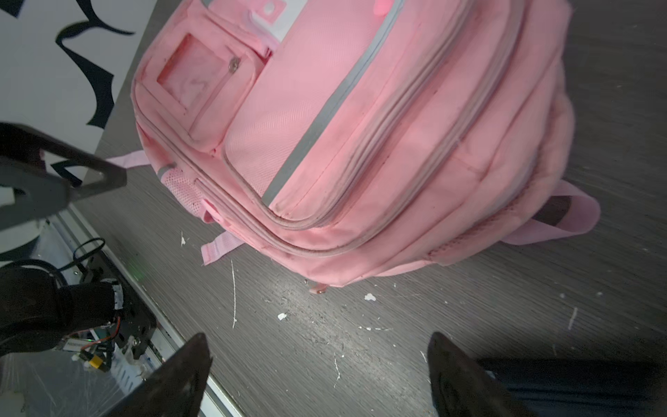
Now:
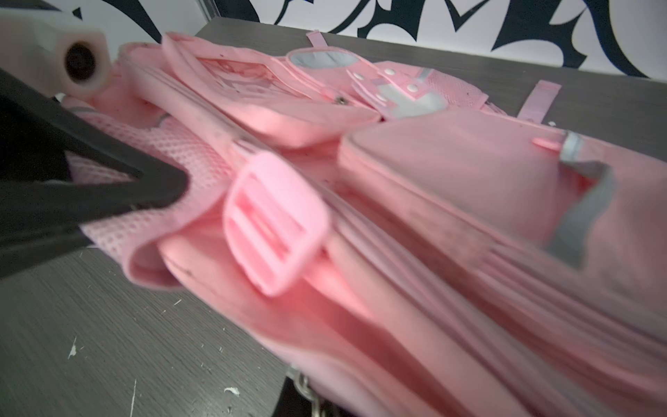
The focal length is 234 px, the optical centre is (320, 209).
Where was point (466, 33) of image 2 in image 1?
out of view
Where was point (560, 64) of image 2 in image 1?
out of view
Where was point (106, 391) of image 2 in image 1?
[212, 268]
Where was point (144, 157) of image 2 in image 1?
moved
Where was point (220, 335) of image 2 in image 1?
hidden
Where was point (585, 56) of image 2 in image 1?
out of view
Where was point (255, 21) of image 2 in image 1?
out of view
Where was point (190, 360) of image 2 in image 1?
hidden
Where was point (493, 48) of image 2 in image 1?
out of view
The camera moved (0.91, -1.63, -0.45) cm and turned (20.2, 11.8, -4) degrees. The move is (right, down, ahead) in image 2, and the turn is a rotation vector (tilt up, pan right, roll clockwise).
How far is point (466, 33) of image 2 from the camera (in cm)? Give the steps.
Same point in image 1: out of view, so can't triangulate
Depth ≈ 38.0 cm
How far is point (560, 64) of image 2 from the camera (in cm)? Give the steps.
Same point in image 1: out of view, so can't triangulate
Depth ≈ 34.4 cm
